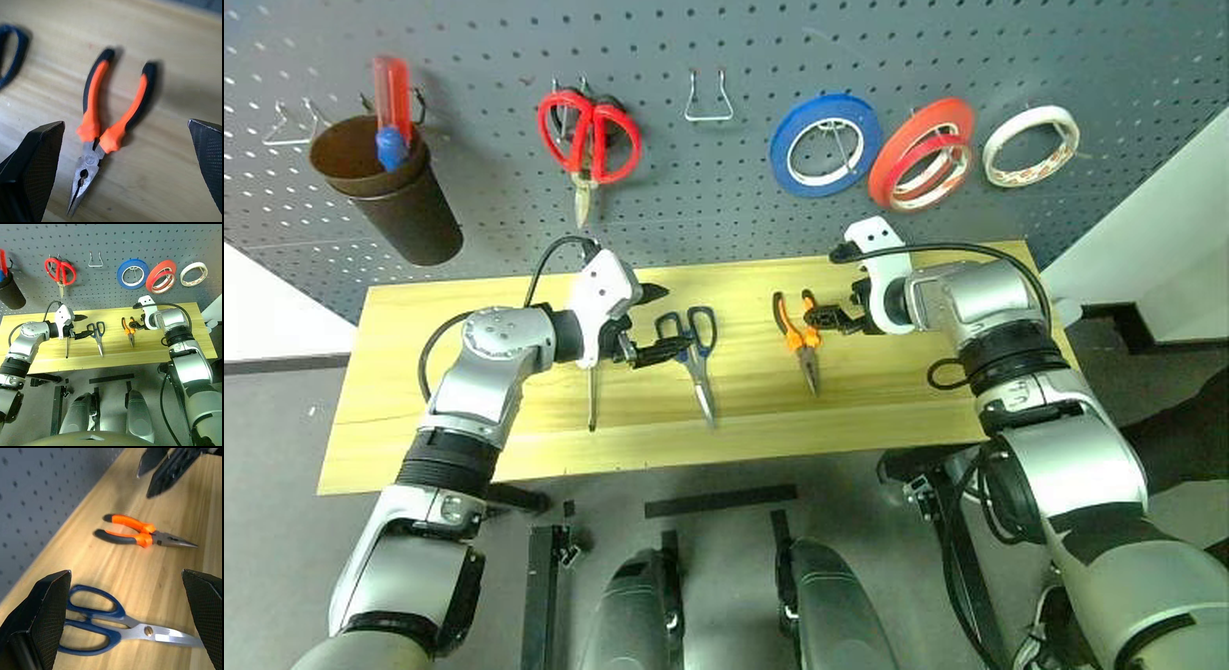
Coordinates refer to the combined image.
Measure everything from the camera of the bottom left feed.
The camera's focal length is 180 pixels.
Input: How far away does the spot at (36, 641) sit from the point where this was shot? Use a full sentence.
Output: The camera sees the spot at (36, 641) at a depth of 0.061 metres.
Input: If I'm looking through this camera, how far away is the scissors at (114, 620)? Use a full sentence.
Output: In camera coordinates, the scissors at (114, 620) has a depth of 0.215 metres.
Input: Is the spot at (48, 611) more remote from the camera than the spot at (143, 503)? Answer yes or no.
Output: no
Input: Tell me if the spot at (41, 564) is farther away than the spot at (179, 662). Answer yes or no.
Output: yes
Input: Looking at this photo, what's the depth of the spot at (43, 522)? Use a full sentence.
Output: The depth of the spot at (43, 522) is 0.264 metres.
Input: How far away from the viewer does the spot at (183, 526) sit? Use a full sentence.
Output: The z-distance from the camera to the spot at (183, 526) is 0.314 metres.
